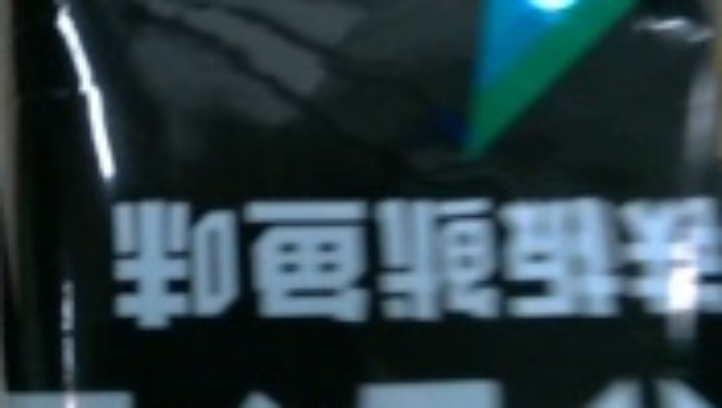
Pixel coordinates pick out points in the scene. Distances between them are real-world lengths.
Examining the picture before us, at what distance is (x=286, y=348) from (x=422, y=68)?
1.7 cm

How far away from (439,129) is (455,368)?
12 mm

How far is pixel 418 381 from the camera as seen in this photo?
0.156ft

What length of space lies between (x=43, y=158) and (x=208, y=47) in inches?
0.42

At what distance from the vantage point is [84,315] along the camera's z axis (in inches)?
1.77

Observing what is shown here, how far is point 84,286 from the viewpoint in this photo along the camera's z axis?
45 mm

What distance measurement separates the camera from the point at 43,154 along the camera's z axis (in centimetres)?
4.5

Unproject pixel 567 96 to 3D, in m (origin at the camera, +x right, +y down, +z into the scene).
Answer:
(0.011, -0.006, 0.051)

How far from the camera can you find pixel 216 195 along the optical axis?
0.047 meters

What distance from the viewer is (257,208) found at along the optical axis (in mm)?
47

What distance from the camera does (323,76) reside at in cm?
4.8

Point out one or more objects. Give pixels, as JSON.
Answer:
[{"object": "black snack packet", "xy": [352, 261]}]

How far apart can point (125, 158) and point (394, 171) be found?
0.014 meters

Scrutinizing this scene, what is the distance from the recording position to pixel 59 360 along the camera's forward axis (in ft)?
0.146

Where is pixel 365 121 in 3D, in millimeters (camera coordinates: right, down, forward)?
(0, -4, 49)
